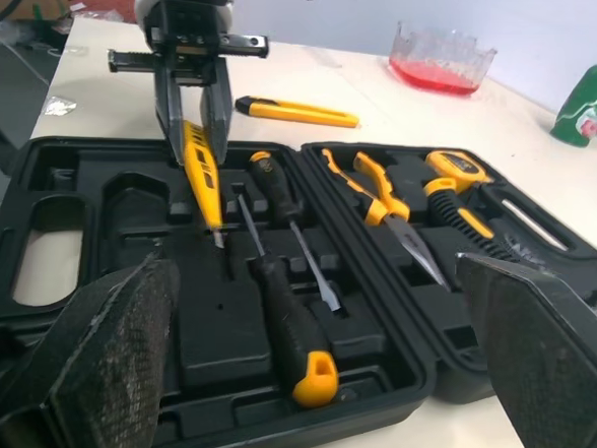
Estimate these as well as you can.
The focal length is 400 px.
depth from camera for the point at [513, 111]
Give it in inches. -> 26.5 inches
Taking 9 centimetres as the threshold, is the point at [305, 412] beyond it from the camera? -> Yes
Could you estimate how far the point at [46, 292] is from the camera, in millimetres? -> 195 millimetres
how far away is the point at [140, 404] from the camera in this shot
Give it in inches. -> 2.8 inches
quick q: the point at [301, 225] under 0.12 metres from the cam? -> No
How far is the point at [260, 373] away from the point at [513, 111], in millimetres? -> 676 millimetres
